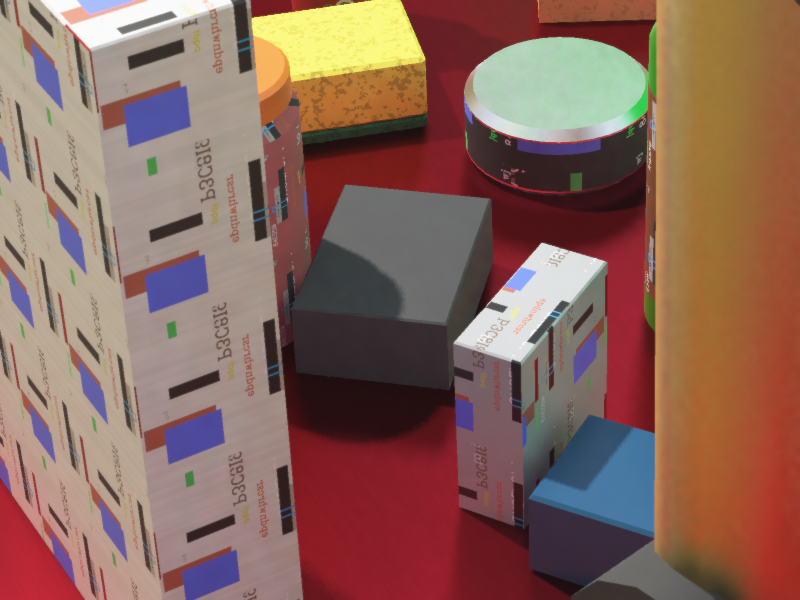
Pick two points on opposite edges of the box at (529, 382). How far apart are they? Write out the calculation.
Physical span ≈ 10.0 cm
Edges: (528, 523), (530, 256)
Apparent span = √((530 - 528)² + (523 - 256)²) = 267 px
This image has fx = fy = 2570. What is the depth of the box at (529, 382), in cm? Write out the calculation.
Distance from the camera = focal length × physical span / apparent span = 2570 × 10.0 / 267 = 96.3 cm
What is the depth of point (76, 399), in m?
0.858
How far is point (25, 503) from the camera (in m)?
0.976
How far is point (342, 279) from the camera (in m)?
1.038
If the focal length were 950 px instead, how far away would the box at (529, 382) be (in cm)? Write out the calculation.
Distance from the camera = focal length × physical span / apparent span = 950 × 10.0 / 267 = 35.6 cm
